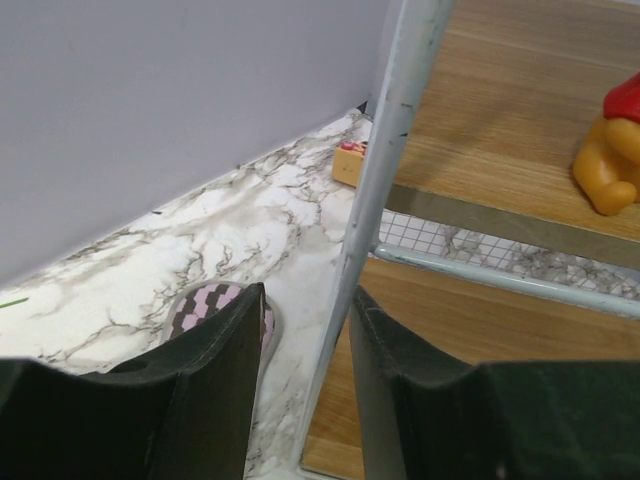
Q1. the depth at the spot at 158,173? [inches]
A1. Approximately 15.3 inches.

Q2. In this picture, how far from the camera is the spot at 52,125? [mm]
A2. Around 294 millimeters.

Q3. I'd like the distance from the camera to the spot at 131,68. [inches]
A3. 12.3 inches or so.

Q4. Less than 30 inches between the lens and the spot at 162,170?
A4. Yes.

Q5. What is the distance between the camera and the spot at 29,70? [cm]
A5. It's roughly 26.4 centimeters from the lens.

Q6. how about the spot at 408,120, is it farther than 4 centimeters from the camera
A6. Yes.

